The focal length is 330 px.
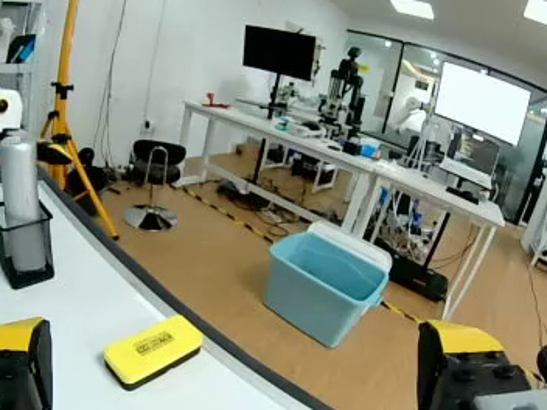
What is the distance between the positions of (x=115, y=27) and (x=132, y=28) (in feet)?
0.569

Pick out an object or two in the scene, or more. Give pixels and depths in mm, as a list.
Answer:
- probe (20, 179): 313 mm
- eraser (153, 348): 306 mm

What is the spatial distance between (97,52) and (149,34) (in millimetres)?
550

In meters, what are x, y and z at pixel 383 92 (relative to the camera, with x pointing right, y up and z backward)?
(2.021, 1.986, -5.448)

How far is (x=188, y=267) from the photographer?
69.65 inches

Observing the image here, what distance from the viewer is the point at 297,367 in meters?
1.305

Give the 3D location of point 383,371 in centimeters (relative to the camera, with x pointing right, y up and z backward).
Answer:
(53.7, -79.3, -135.6)

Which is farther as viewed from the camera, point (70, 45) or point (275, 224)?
point (275, 224)

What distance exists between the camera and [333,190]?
3.801 metres

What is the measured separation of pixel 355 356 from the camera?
1427mm

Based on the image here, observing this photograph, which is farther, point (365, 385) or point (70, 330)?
point (365, 385)

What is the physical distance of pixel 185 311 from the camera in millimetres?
419

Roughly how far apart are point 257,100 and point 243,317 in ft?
10.690

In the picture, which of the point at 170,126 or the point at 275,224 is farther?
the point at 170,126

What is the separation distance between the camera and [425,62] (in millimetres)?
4908

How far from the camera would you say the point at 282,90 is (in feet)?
11.098

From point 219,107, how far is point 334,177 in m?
1.986

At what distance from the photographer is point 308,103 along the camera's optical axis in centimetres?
392.1
